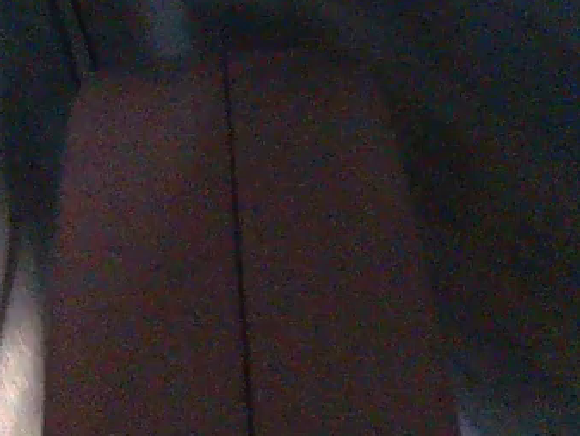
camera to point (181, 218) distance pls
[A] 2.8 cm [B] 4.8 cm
B
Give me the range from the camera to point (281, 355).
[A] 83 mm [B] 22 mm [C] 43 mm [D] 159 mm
C
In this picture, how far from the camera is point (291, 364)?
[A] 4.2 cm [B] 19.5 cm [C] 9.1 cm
A
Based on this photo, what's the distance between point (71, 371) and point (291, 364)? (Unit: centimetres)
1.4 cm
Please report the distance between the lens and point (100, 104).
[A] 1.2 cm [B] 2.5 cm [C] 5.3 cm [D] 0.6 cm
C
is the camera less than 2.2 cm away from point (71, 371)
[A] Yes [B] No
B
